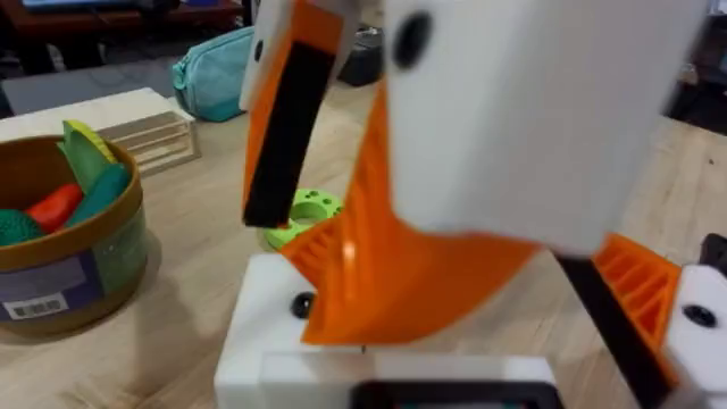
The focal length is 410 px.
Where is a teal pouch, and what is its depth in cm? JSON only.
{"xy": [208, 73], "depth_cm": 55.8}
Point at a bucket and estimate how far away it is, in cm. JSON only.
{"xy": [72, 272], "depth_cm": 27.1}
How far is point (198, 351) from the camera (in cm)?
30.7
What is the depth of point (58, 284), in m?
0.270
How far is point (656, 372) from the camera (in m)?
0.086
